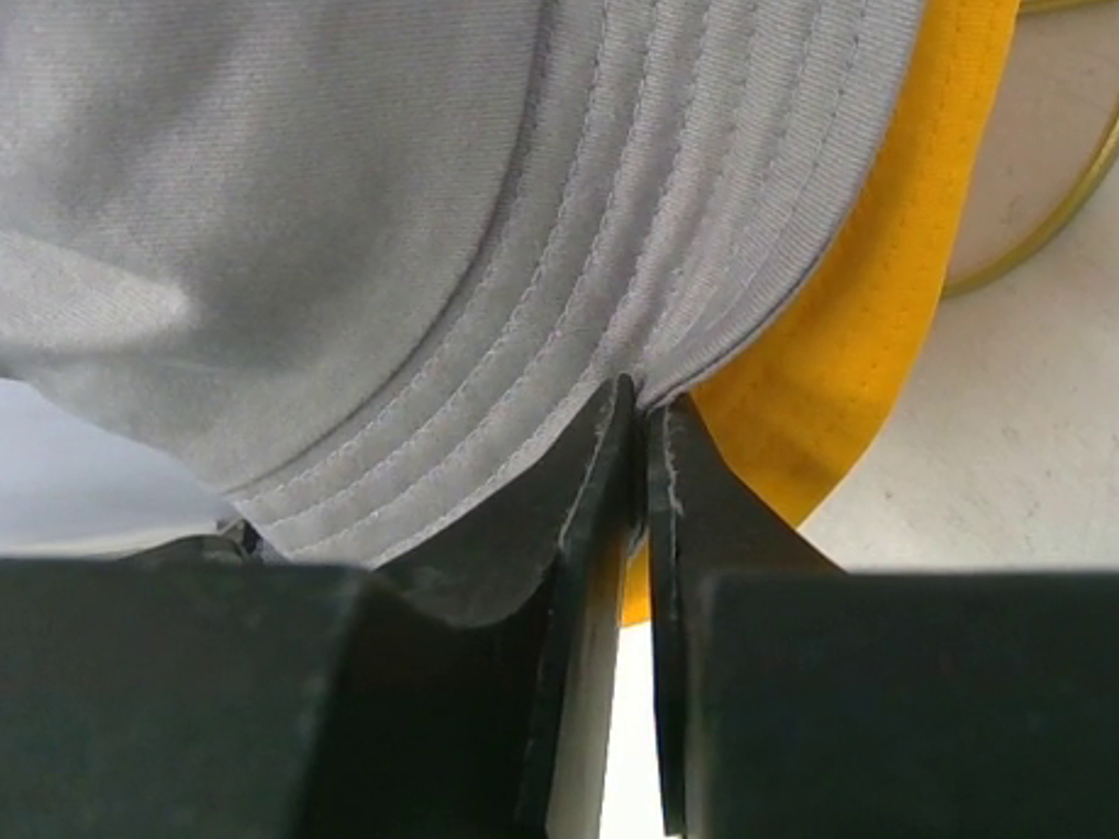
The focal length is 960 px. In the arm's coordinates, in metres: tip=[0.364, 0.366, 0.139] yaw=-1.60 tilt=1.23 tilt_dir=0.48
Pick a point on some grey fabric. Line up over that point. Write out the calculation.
Grey fabric: pixel (398, 71)
Where the gripper would land: (1066, 399)
Offset right in the picture: about -0.018 m
Offset up in the picture: about 0.052 m
Picture right, in the arm's axes = (cos(yaw), sin(yaw)) = (cos(-1.60), sin(-1.60)) = (-0.029, -1.000)
Picture up, in the arm's axes = (-sin(yaw), cos(yaw)) = (1.000, -0.029)
Move = offset right * picture right + offset up * picture up = -0.018 * (-0.029, -1.000) + 0.052 * (1.000, -0.029) = (0.053, 0.016) m
New position = tip + move = (0.364, 0.366) + (0.053, 0.016) = (0.417, 0.382) m
Distance to move = sqrt(0.053^2 + 0.016^2) = 0.055 m
Lined up already (within 0.02 m)? 0.055 >= 0.02, so no
